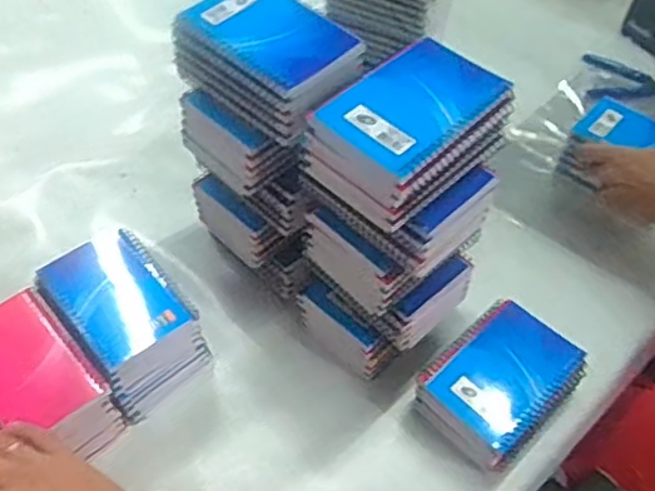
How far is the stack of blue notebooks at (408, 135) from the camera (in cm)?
53.1
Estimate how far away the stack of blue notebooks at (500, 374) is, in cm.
65.0
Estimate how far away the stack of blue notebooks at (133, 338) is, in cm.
67.4
